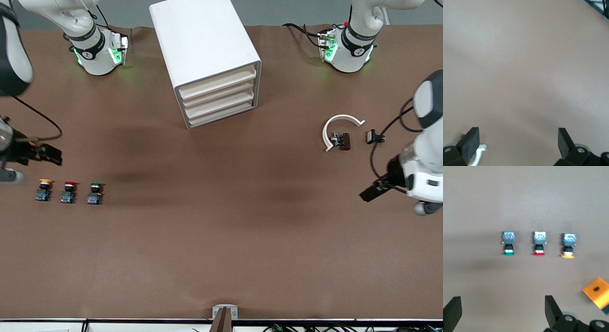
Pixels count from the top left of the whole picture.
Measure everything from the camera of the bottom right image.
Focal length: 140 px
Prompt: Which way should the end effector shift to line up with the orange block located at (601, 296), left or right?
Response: Easy: right.

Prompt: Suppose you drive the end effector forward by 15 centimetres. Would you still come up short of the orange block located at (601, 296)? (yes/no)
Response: yes

